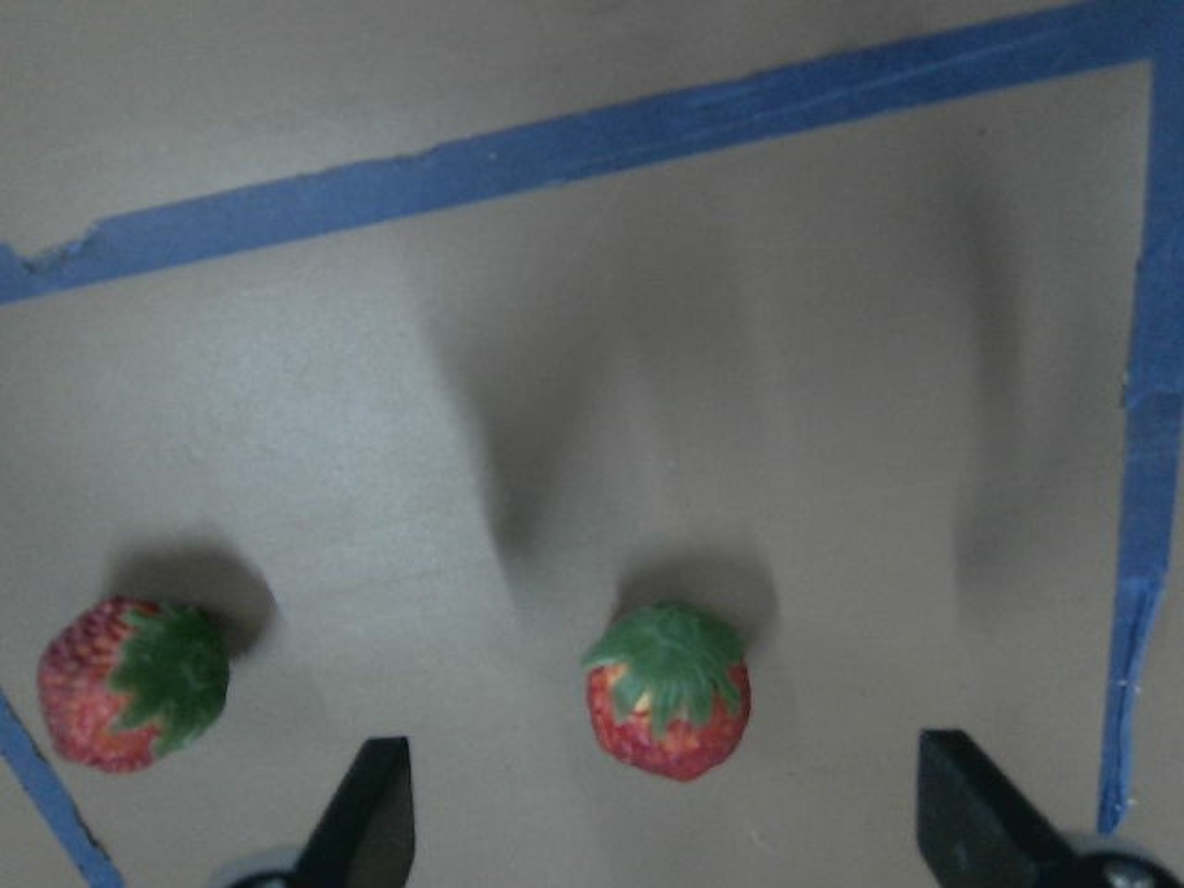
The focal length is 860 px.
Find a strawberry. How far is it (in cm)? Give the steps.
Pixel: (134, 676)
Edges: (134, 600), (134, 768)
Span in the image = 768 - 600 = 168 px
True span ≈ 3.0 cm
Distance from the camera = focal length * true span / span in the image = 860 * 3.0 / 168 = 15.4 cm
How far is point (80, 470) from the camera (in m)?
0.161
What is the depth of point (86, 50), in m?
0.130
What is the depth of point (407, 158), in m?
0.136
